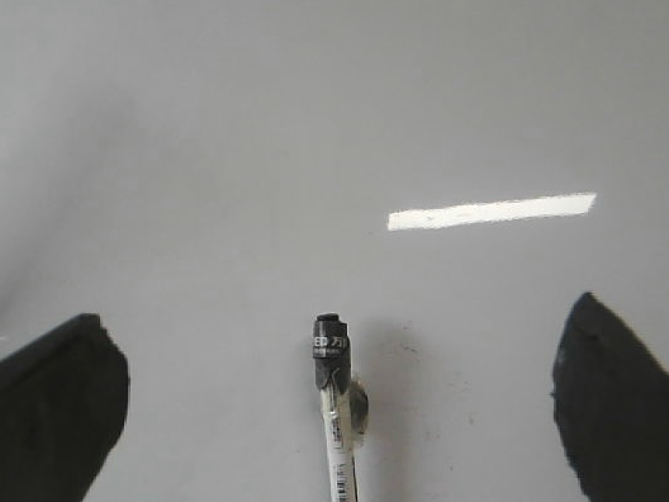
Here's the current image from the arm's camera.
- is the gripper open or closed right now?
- the gripper is open, with its two dark fingers far apart.
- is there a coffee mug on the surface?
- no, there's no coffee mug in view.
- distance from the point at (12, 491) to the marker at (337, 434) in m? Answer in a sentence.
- I'd say 0.266 m.
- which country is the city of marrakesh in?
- marrakesh is in morocco.
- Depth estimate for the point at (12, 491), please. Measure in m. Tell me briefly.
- Around 0.084 m.
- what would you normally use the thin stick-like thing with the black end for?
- writing or drawing
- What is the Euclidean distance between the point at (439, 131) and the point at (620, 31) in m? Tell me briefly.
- Just about 0.125 m.
